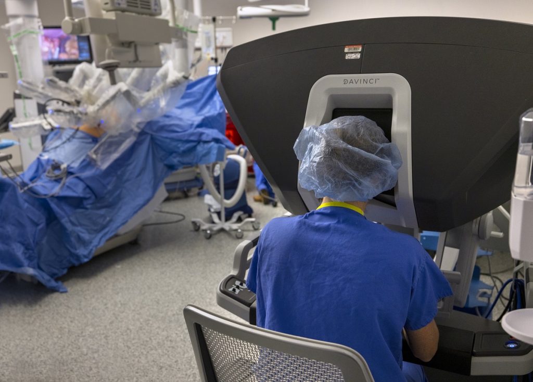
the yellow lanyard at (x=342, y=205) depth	1.87 m.
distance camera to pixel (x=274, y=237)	1.87 m.
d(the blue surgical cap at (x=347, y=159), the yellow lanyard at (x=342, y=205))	0.12 m.
